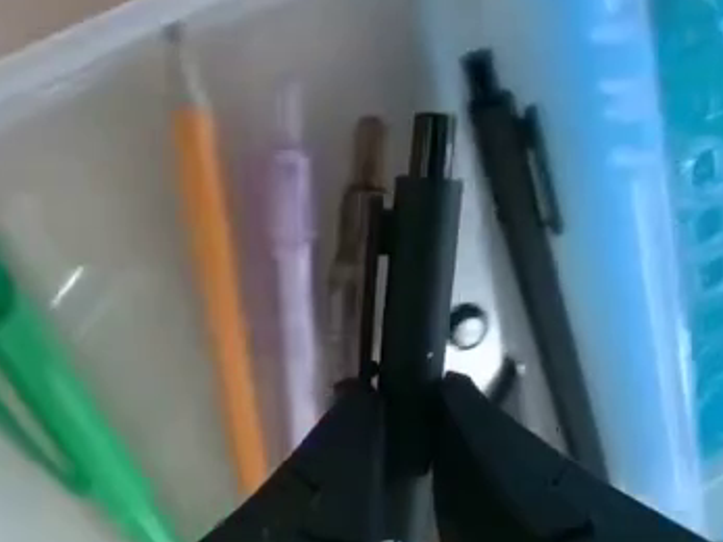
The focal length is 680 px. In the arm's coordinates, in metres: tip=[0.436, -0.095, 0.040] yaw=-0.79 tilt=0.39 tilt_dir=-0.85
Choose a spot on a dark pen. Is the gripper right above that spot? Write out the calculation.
Dark pen: at (409, 259)
Where the gripper would land: (338, 328)
Gap right in the image ≈ -0.004 m
Gap up in the image ≈ 0.028 m
Image right, in the arm's axes = (cos(yaw), sin(yaw)) = (cos(-0.79), sin(-0.79)) = (0.704, -0.710)
Image up, in the arm's axes = (-sin(yaw), cos(yaw)) = (0.710, 0.704)
Move = gap right × image right + gap up × image up = -0.004 × (0.704, -0.710) + 0.028 × (0.710, 0.704) = (0.017, 0.023) m
Target = tip + move = (0.436, -0.095) + (0.017, 0.023) = (0.453, -0.072) m
Distance to move = √(0.017² + 0.023²) = 0.029 m
Lined up (within 0.02 m)? 0.029 ≥ 0.02, so no
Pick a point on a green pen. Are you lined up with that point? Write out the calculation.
Green pen: at (34, 397)
Where the gripper would land: (338, 328)
Gap right in the image ≈ -0.059 m
Gap up in the image ≈ -0.002 m
Image right, in the arm's axes = (cos(yaw), sin(yaw)) = (cos(-0.79), sin(-0.79)) = (0.704, -0.710)
Image up, in the arm's axes = (-sin(yaw), cos(yaw)) = (0.710, 0.704)
Move = gap right × image right + gap up × image up = -0.059 × (0.704, -0.710) + (-0.002) × (0.710, 0.704) = (-0.043, 0.040) m
Target = tip + move = (0.436, -0.095) + (-0.043, 0.040) = (0.393, -0.055) m
Distance to move = √((-0.043)² + 0.040²) = 0.059 m
Lined up (within 0.02 m)? 0.059 ≥ 0.02, so no
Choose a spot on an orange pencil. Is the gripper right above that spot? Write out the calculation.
Orange pencil: at (219, 284)
Where the gripper would land: (338, 328)
Gap right in the image ≈ -0.023 m
Gap up in the image ≈ 0.013 m
Image right, in the arm's axes = (cos(yaw), sin(yaw)) = (cos(-0.79), sin(-0.79)) = (0.704, -0.710)
Image up, in the arm's axes = (-sin(yaw), cos(yaw)) = (0.710, 0.704)
Move = gap right × image right + gap up × image up = -0.023 × (0.704, -0.710) + 0.013 × (0.710, 0.704) = (-0.007, 0.025) m
Target = tip + move = (0.436, -0.095) + (-0.007, 0.025) = (0.429, -0.070) m
Distance to move = √((-0.007)² + 0.025²) = 0.026 m
Lined up (within 0.02 m)? 0.026 ≥ 0.02, so no
